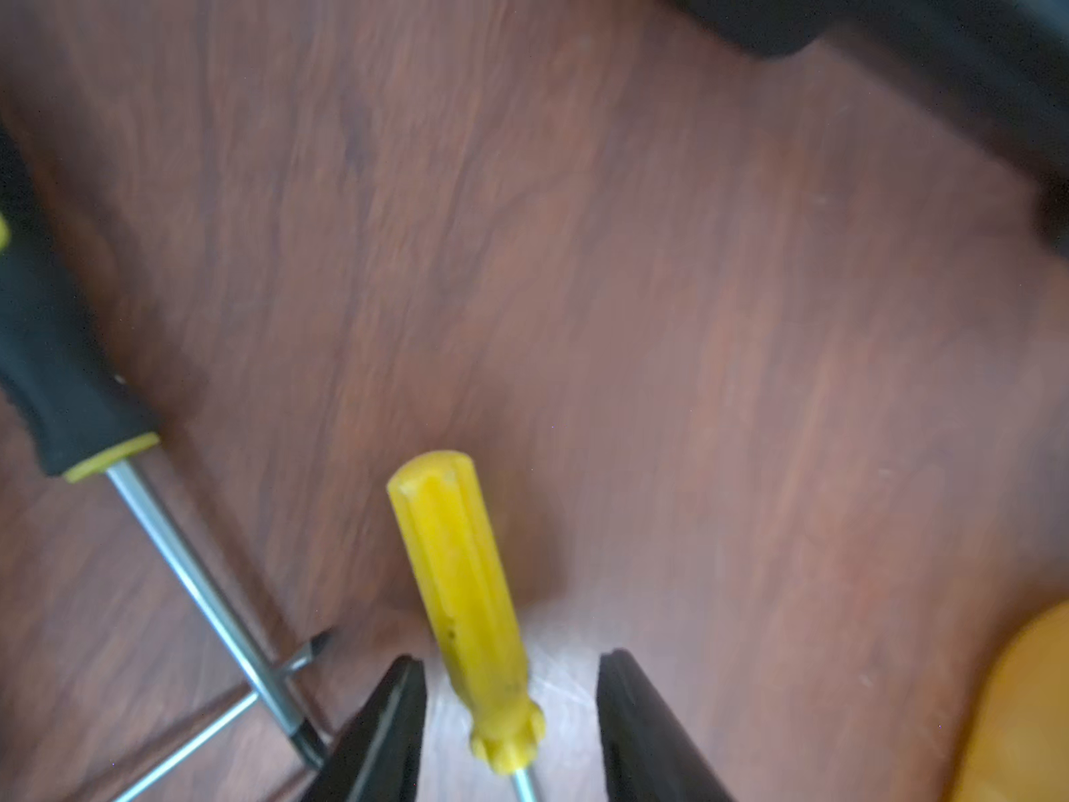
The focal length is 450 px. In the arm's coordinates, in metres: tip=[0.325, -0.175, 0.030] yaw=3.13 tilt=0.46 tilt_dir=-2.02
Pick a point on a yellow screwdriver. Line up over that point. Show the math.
Yellow screwdriver: pixel (468, 597)
Going straight down, the gripper lands at: (515, 660)
Offset right in the picture ≈ -0.010 m
Offset up in the picture ≈ 0.015 m
Picture right, in the arm's axes = (cos(yaw), sin(yaw)) = (cos(3.13), sin(3.13)) = (-1.000, 0.012)
Picture up, in the arm's axes = (-sin(yaw), cos(yaw)) = (-0.012, -1.000)
Move = offset right · picture right + offset up · picture up = -0.010 · (-1.000, 0.012) + 0.015 · (-0.012, -1.000) = (0.010, -0.015) m
New position = tip + move = (0.325, -0.175) + (0.010, -0.015) = (0.335, -0.190) m
Distance to move = √(0.010² + (-0.015)²) = 0.018 m
Lined up before the move (within 0.02 m)? 0.018 < 0.02, so yes
